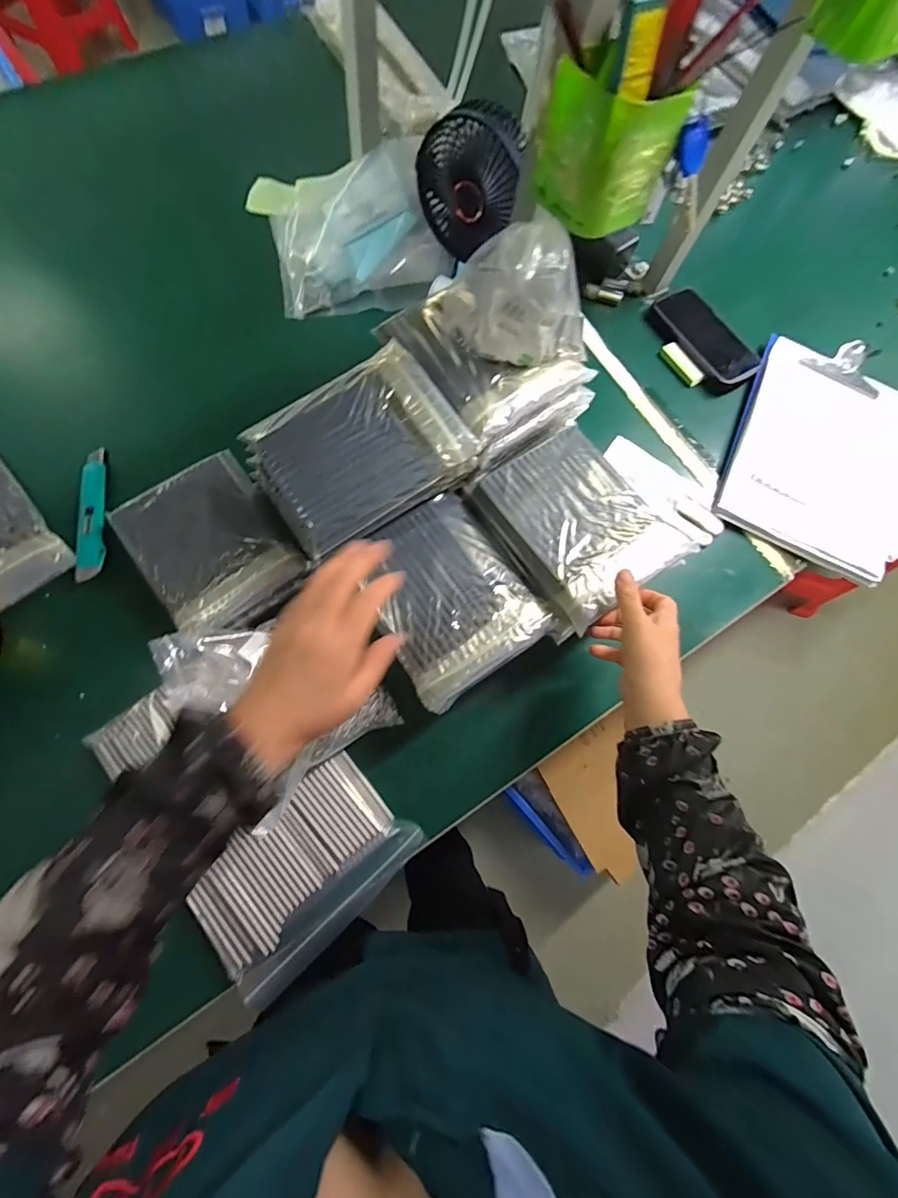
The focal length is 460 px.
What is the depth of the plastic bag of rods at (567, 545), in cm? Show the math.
Opposite edges: (494, 469), (609, 610)
Actual size parallel to the image plane ≈ 18.4 cm
Apparent size = √((609 - 494)² + (610 - 469)²) = 182 px
Depth = focal length × actual size / apparent size = 460 × 18.4 / 182 = 46.5 cm
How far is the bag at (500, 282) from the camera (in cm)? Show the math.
Opposite edges: (539, 212), (539, 367)
Actual size parallel to the image plane ≈ 13.9 cm
Apparent size = 367 - 212 = 155 px
Depth = focal length × actual size / apparent size = 460 × 13.9 / 155 = 41.3 cm
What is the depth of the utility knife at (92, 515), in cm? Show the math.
Opposite edges: (92, 452), (90, 580)
Actual size parallel to the image plane ≈ 14.4 cm
Apparent size = √((92 - 90)² + (580 - 452)²) = 128 px
Depth = focal length × actual size / apparent size = 460 × 14.4 / 128 = 51.8 cm
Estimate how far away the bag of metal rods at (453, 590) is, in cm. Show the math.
Opposite edges: (382, 528), (492, 673)
Actual size parallel to the image plane ≈ 17.8 cm
Apparent size = √((492 - 382)² + (673 - 528)²) = 182 px
Depth = focal length × actual size / apparent size = 460 × 17.8 / 182 = 45.0 cm
